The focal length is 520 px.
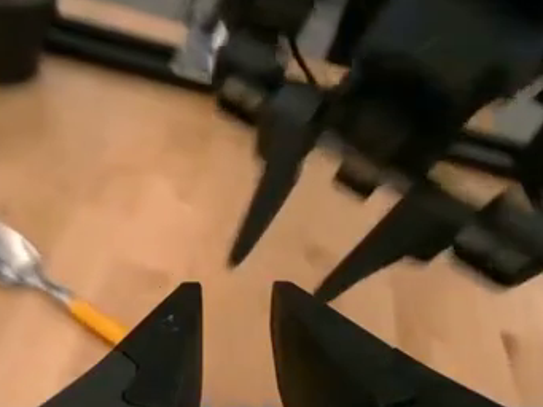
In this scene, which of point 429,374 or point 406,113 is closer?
point 429,374

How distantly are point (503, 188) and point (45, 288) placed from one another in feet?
1.73

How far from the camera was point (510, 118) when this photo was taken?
2.513ft

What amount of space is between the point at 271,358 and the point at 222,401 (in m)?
0.05

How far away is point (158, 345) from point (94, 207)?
385 mm

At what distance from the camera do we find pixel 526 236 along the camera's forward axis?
231 millimetres

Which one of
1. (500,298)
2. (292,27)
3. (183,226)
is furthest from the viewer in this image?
(292,27)

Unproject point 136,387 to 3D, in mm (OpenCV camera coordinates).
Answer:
(-16, 22, 60)

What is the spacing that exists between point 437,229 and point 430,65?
0.07m

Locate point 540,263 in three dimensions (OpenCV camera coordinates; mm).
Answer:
(109, 25, 230)

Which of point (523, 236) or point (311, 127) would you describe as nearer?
point (523, 236)

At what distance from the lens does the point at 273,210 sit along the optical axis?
0.27m

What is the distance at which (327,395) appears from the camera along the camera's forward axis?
0.07 m

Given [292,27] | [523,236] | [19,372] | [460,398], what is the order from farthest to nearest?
[292,27], [19,372], [523,236], [460,398]

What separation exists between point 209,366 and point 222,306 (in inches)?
2.17

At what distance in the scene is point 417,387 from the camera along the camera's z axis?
2.58 inches

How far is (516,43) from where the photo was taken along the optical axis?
0.21 metres

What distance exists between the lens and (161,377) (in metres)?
0.06

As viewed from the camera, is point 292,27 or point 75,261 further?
point 292,27

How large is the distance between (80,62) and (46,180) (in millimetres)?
220

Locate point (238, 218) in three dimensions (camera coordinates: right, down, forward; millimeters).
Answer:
(-32, 14, 477)

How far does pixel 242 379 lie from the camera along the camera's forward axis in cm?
35.5

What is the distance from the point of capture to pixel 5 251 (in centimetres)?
34.1
